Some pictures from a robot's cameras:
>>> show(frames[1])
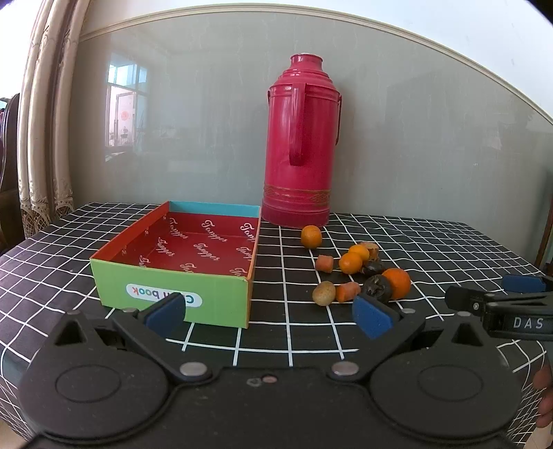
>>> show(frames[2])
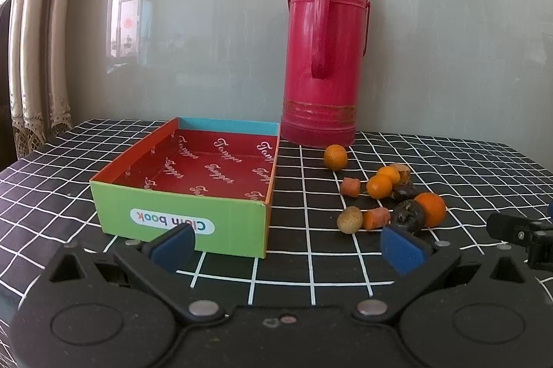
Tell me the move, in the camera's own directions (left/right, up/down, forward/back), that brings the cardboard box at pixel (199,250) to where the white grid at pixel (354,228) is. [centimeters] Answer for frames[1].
28.6 to the right; 3.6 up; 15.2 forward
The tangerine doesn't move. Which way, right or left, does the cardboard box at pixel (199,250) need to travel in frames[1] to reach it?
right
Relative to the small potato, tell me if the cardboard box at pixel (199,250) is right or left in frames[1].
left
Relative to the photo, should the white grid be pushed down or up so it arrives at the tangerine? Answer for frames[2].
up
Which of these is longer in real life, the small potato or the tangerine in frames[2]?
tangerine
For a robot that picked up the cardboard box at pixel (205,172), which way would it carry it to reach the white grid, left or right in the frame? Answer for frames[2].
right
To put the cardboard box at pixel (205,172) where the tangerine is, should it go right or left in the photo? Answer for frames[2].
right
